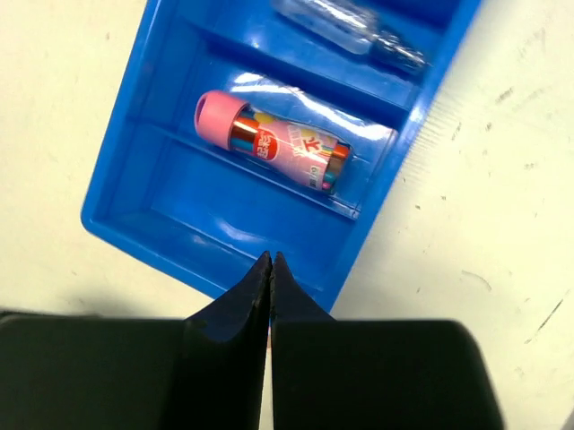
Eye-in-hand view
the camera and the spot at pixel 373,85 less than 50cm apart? yes
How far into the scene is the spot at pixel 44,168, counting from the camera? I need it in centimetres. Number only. 36.3
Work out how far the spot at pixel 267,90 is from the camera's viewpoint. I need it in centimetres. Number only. 30.8
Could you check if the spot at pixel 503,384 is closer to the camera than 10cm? no
